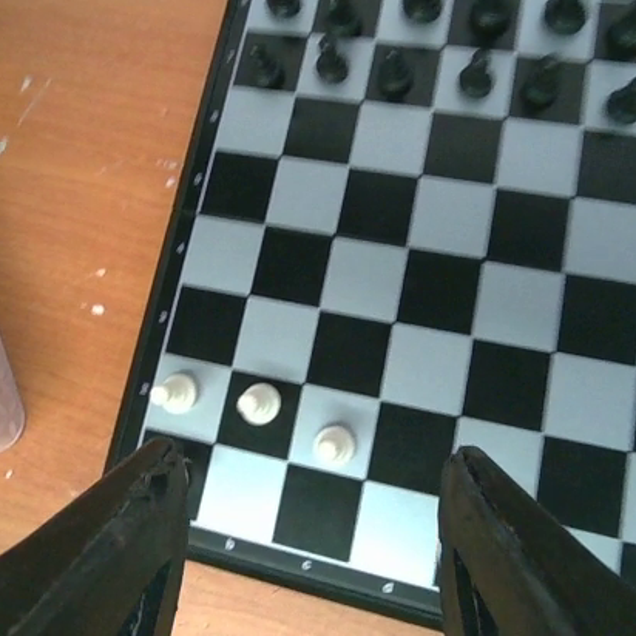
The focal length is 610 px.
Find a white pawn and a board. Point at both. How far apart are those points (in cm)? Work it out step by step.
White pawn: at (258, 405), depth ≈ 23.6 cm
Board: at (561, 289), depth ≈ 24.1 cm
Difference across the image ≈ 12.9 cm
Depth difference = 24.1 − 23.6 = 0.5 cm
Distance = √(difference across the image² + depth difference²) = √(12.9² + 0.5²) = 12.9 cm
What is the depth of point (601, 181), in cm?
24.8
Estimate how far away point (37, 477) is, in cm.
27.5
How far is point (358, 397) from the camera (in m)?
0.244
